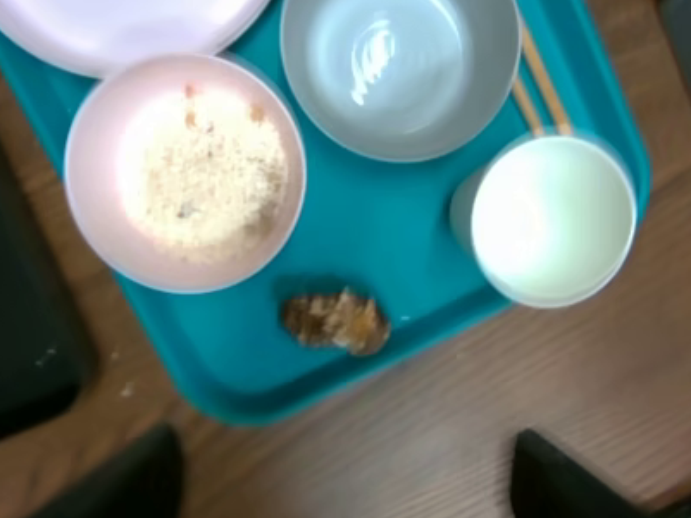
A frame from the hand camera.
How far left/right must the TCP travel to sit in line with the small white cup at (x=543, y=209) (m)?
Should be 0.088m right.

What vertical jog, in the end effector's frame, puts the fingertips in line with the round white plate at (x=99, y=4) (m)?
Move the gripper 0.061m up.

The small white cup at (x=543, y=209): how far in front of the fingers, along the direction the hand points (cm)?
About 16.4cm, forward only.

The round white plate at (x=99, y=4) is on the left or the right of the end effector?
Left, that's it.

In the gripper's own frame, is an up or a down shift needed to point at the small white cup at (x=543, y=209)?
Move the gripper down.

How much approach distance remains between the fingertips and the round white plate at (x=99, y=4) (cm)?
It's 26.5cm.

